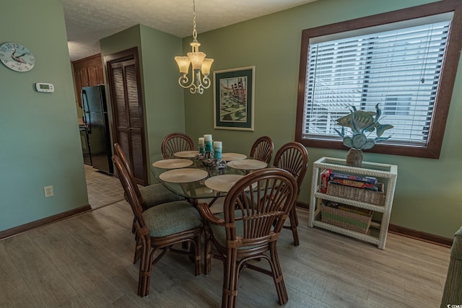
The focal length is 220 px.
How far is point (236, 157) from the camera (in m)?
2.296
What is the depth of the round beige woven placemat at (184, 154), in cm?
241.3
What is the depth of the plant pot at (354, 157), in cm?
210.0
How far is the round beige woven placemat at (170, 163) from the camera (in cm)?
204.7
